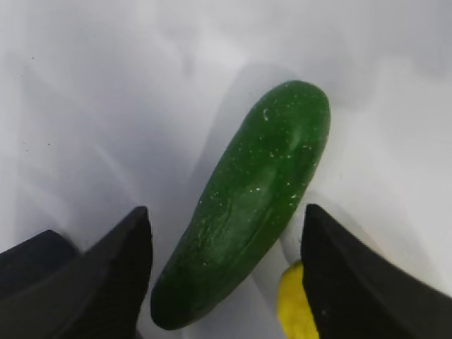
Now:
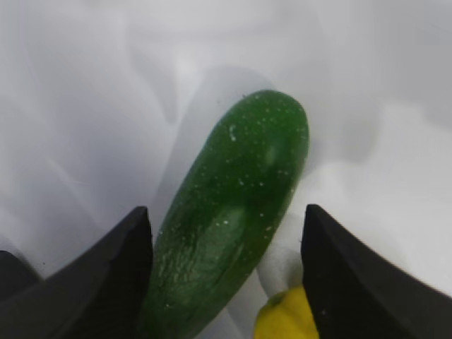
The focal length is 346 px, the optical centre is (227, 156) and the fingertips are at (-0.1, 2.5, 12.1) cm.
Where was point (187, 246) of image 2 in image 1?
[224, 211]
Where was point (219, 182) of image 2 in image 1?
[253, 155]
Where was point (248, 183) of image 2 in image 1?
[278, 155]
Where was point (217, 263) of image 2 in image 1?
[249, 225]
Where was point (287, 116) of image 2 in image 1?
[312, 100]
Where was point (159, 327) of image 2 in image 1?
[196, 282]
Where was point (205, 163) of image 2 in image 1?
[242, 140]
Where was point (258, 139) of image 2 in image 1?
[287, 119]
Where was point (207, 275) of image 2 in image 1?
[240, 235]
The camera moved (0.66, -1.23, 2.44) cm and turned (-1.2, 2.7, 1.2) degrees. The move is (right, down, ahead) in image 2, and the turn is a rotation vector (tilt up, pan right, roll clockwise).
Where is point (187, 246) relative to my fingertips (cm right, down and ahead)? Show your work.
In image 1: (224, 211)
Lens distortion: small
Corrected for the turn = (224, 211) rotated by (1.2, -2.7, -1.2) degrees = (209, 204)
Disparity in y = 204 - 246 = -42 px
Pixels from centre = 204 - 156 = 48 px
Depth = (focal length × move down - pixels from centre × move ahead) / disparity = (346 × (-1.23) - 48 × 2.44) / (-42) = (-425.58 - 117.12) / (-42) = -542.7 / (-42) = 12.9 cm
Right of the camera = (x - centre x) × depth / focal length = (187 - 227) × 12.9 / 346 = -1.5 cm
Down from the camera = (y - centre y) × depth / focal length = (246 - 156) × 12.9 / 346 = 3.4 cm
Offset = (right, down, depth) - fingertips = (-1.5, 3.4, 12.9) - (-0.1, 2.5, 12.1) = (-1.4, 0.9, 0.8) cm
Between the fingers? maybe
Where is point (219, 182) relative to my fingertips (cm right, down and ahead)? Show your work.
In image 1: (253, 155)
Lens distortion: small
Corrected for the turn = (253, 155) rotated by (1.2, -2.7, -1.2) degrees = (237, 147)
Disparity in y = 147 - 182 = -35 px
Pixels from centre = 147 - 156 = -9 px
Depth = (focal length × move down - pixels from centre × move ahead) / disparity = (346 × (-1.23) - (-9) × 2.44) / (-35) = (-425.58 - (-21.96)) / (-35) = -403.62 / (-35) = 11.5 cm
Right of the camera = (x - centre x) × depth / focal length = (219 - 227) × 11.5 / 346 = -0.3 cm
Down from the camera = (y - centre y) × depth / focal length = (182 - 156) × 11.5 / 346 = 0.9 cm
Offset = (right, down, depth) - fingertips = (-0.3, 0.9, 11.5) - (-0.1, 2.5, 12.1) = (-0.2, -1.6, -0.6) cm
Between the fingers? maybe
